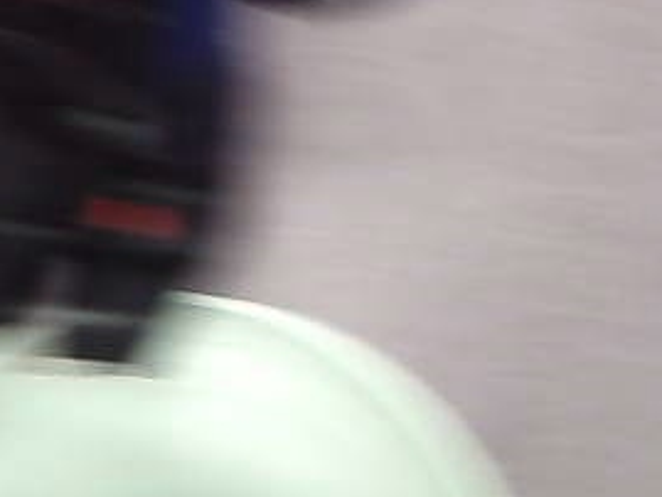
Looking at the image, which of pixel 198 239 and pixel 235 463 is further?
pixel 198 239

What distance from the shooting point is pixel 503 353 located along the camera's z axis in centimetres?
35.2

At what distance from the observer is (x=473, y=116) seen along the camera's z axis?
0.389 metres

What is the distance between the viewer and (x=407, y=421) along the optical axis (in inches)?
13.83

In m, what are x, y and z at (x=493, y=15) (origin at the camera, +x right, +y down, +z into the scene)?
(0.055, -0.079, 0.402)

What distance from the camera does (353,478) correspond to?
348 mm

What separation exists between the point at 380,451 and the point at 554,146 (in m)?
0.114

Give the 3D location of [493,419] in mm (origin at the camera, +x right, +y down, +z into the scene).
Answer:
(50, 53, 345)

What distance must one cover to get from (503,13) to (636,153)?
0.071 meters

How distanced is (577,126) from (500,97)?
28mm

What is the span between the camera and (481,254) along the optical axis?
36.8 centimetres

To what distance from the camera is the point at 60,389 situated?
0.383m

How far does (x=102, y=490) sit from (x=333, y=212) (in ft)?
0.404

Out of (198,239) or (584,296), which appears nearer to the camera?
(584,296)

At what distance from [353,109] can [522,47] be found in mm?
60

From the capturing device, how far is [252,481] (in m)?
0.354

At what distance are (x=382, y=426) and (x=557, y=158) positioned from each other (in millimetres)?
104

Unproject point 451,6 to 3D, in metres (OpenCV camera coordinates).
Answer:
(0.041, -0.084, 0.409)

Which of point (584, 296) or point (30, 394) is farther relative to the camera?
point (30, 394)

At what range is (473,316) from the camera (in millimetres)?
360

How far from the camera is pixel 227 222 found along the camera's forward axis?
0.398 metres
